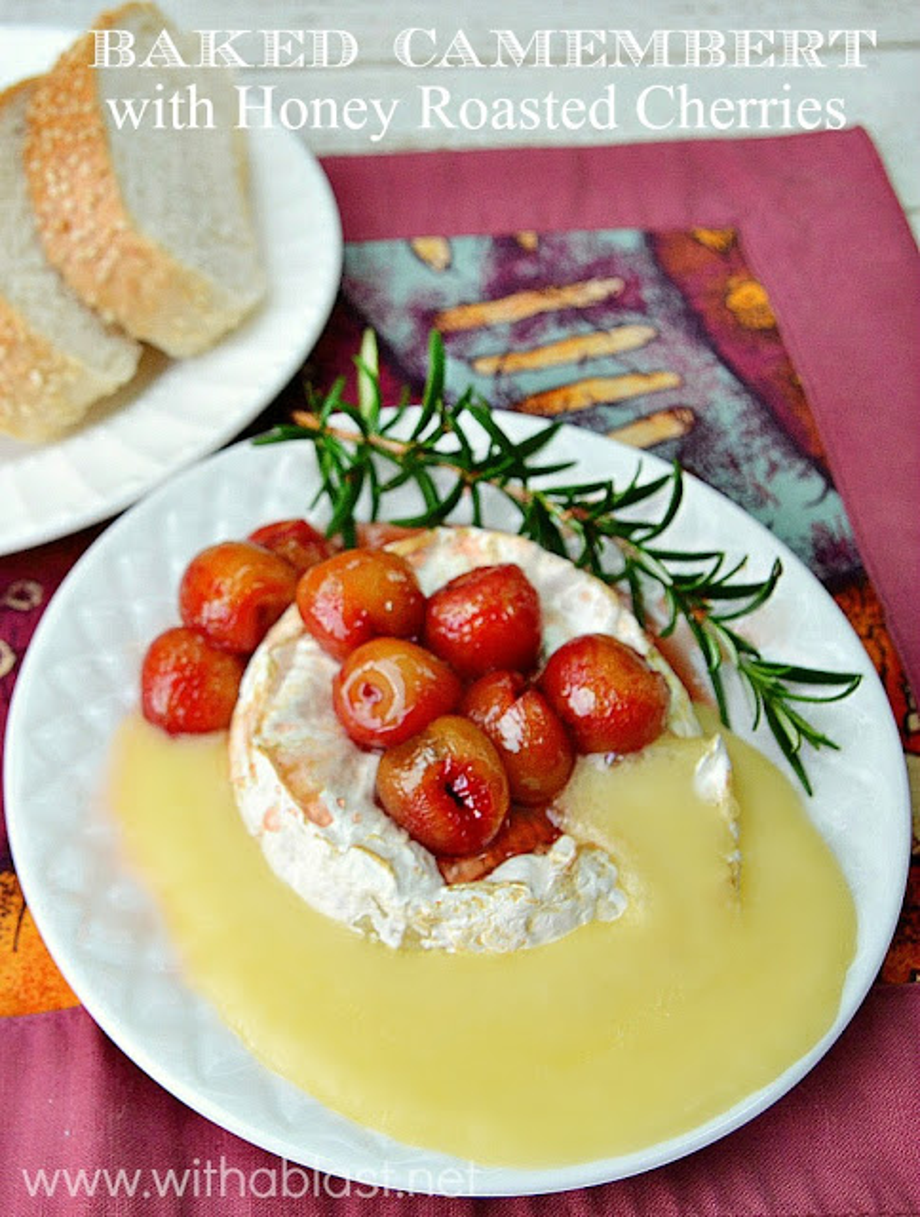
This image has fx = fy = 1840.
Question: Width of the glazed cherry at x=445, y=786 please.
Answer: Roughly 25 millimetres.

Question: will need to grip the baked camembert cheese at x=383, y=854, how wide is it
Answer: Roughly 104 millimetres.

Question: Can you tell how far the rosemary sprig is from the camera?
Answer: Roughly 456 millimetres.

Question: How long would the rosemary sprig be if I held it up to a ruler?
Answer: Roughly 150 millimetres.

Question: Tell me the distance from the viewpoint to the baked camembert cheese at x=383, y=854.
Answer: Roughly 385 millimetres.

